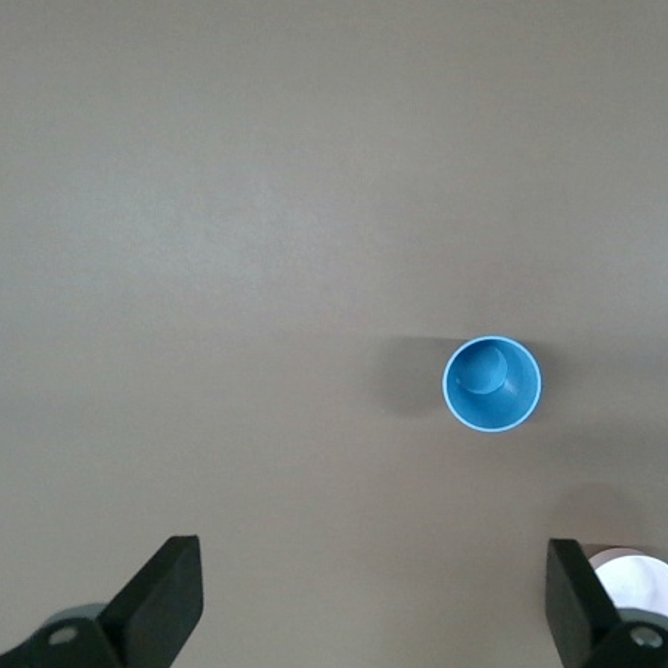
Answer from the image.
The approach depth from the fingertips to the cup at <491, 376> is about 43.9 cm.
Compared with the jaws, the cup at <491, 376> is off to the right.
